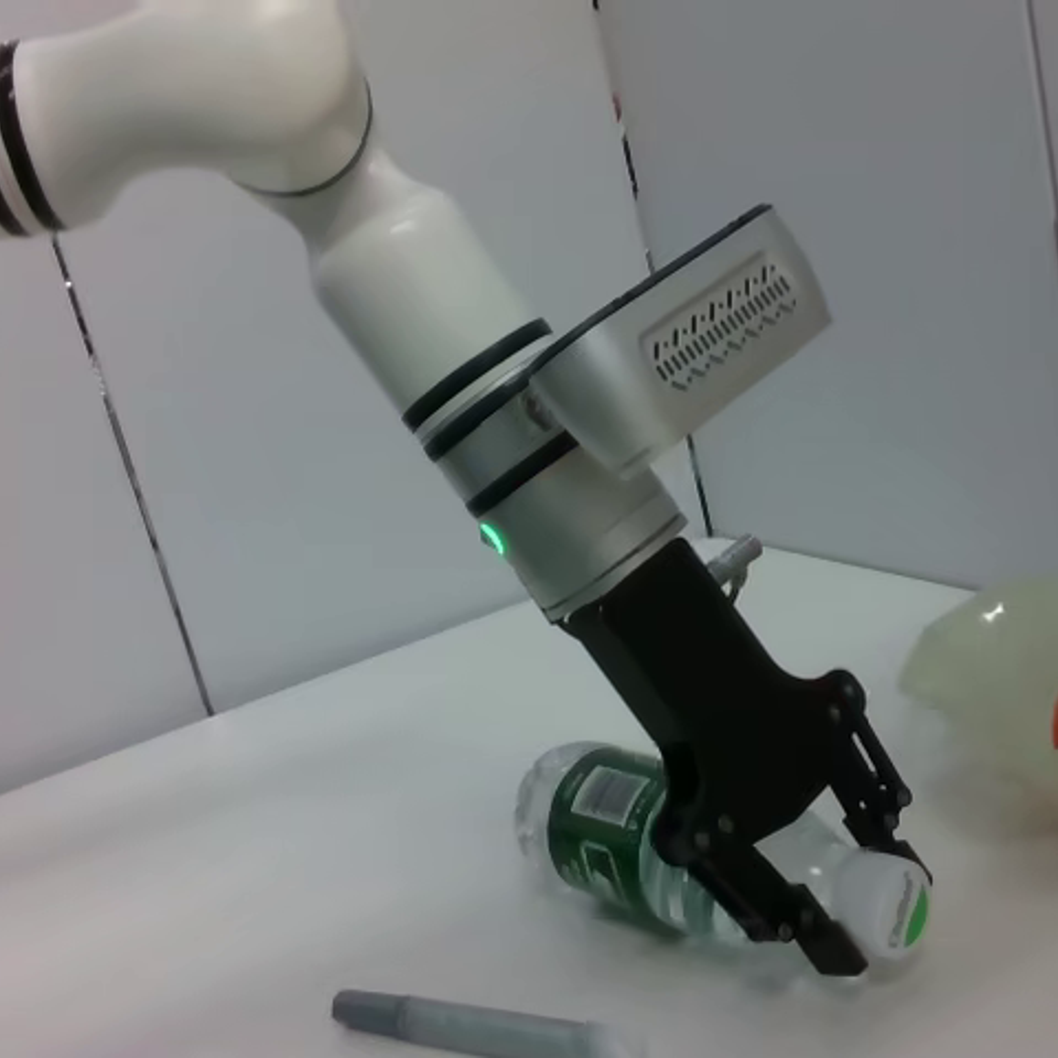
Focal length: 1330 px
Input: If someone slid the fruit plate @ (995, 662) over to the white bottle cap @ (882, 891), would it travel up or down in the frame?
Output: Down.
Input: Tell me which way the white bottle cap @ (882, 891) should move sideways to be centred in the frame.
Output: Left.
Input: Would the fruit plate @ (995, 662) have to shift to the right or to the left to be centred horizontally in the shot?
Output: Left.
